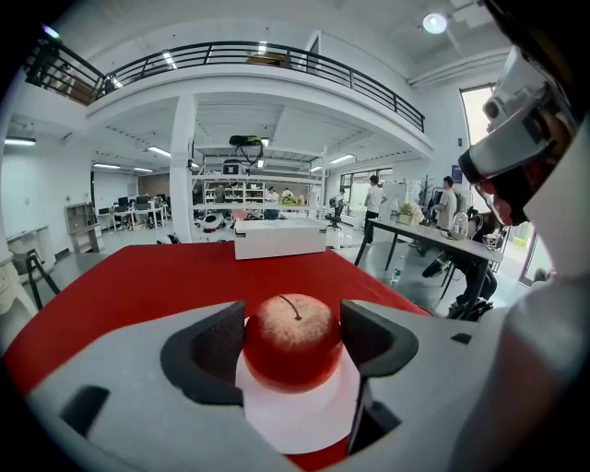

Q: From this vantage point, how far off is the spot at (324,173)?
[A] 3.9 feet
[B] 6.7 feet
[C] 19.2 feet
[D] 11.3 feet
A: [B]
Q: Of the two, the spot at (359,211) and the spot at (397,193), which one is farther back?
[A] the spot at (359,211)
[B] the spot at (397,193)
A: [A]
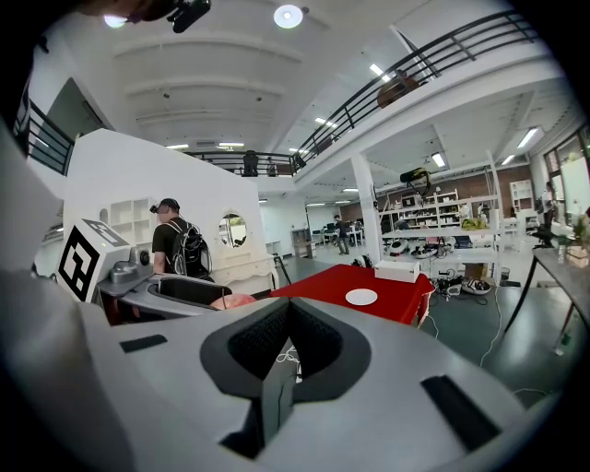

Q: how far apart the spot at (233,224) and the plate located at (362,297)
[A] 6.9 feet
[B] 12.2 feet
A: [A]
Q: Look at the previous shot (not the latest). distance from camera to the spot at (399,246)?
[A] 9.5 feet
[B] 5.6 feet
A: [A]
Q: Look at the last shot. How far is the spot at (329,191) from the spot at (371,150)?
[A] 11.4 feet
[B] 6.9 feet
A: [A]
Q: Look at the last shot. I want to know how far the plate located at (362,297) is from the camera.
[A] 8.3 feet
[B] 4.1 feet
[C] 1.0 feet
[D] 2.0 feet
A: [D]
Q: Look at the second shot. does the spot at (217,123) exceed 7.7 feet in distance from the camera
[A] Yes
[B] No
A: [A]
